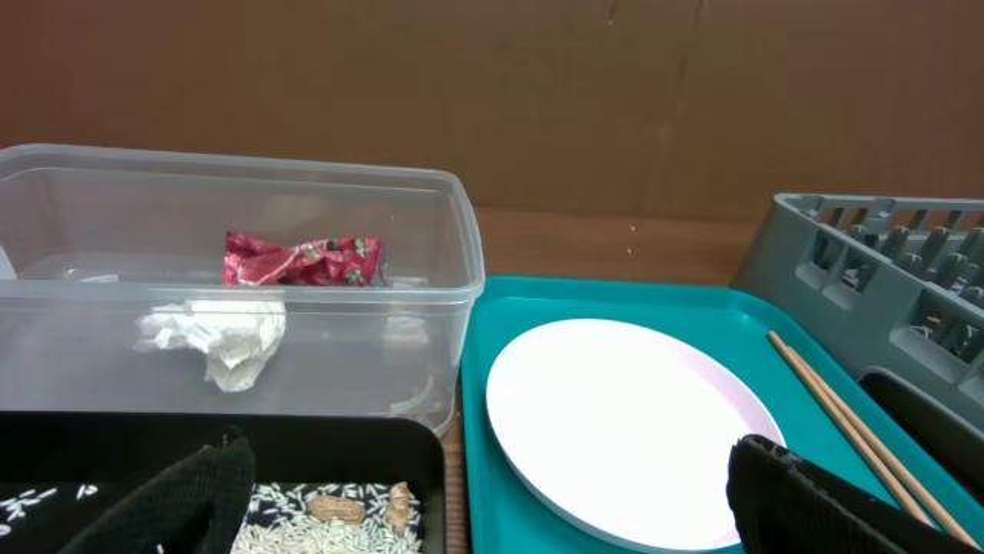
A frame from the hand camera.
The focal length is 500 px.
The black tray at (63, 447) lies ahead of the gripper tips, along the gripper axis, by 0.107 m.
Measured left/right from the fingertips, the round plate at (623, 414) sits 0.087 m right.
In this image, the black tray at (63, 447) sits on the gripper's left.
The forward distance from the fingertips along the tool axis to the round plate at (623, 414) is 0.188 m.
